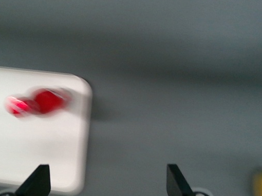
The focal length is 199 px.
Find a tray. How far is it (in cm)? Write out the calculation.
Pixel: (14, 152)
Endpoints: (11, 184), (23, 70)
Apparent size = sqrt((23 - 11)^2 + (184 - 70)^2) = 115 px
True size: about 27.0 cm
Distance = focal length * true size / apparent size = 199 * 27.0 / 115 = 46.7 cm
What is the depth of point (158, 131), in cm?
43.9
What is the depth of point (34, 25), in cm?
43.7
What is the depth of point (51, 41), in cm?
43.8
